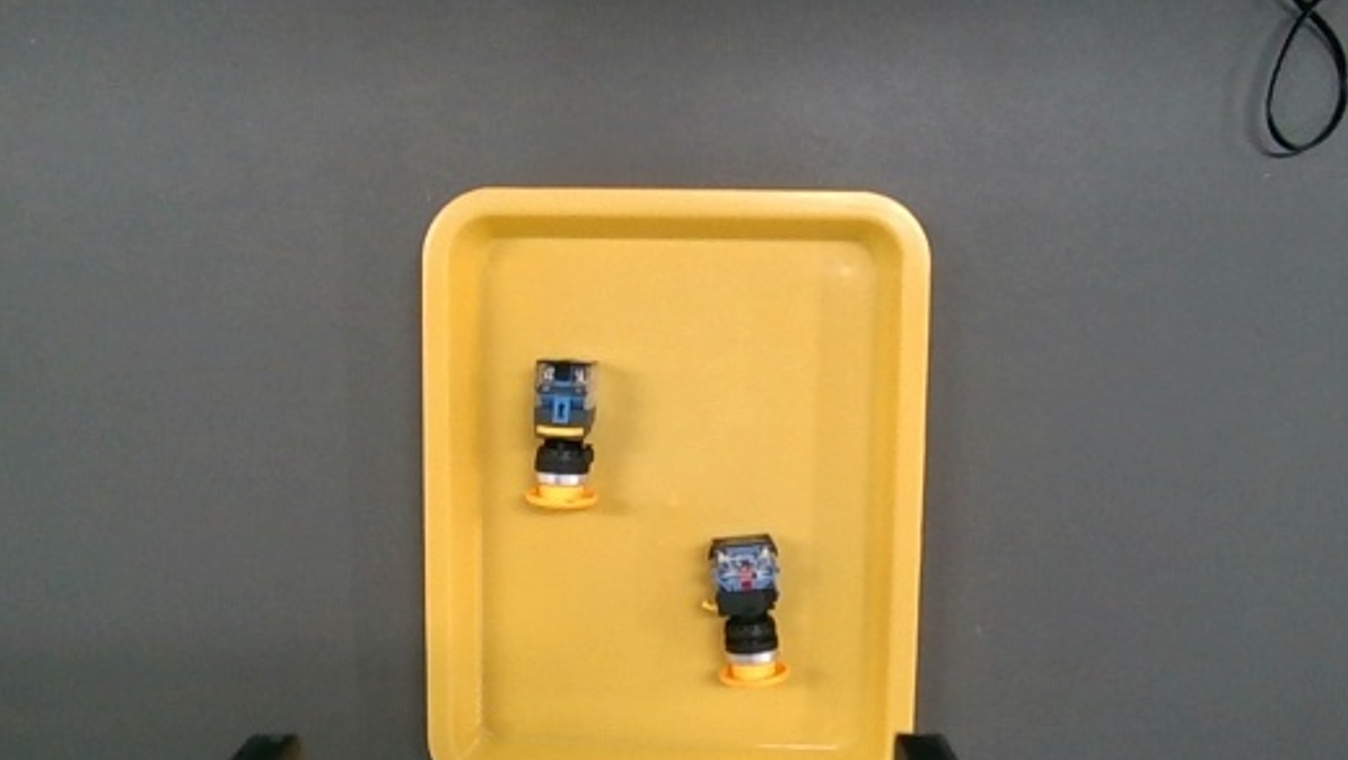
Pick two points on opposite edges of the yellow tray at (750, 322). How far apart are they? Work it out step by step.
True size ~ 26.5 cm
Edge pixels: (427, 494), (919, 503)
Size in the image = sqrt((919 - 427)**2 + (503 - 494)**2) = 492 px
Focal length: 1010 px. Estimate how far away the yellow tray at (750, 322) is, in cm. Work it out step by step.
Distance = focal length * true size / size in the image = 1010 * 26.5 / 492 = 54.4 cm
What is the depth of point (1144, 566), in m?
0.556
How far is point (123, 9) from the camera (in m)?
0.558
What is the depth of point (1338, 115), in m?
0.530
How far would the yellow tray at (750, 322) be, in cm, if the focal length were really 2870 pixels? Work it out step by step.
Distance = focal length * true size / size in the image = 2870 * 26.5 / 492 = 154.6 cm
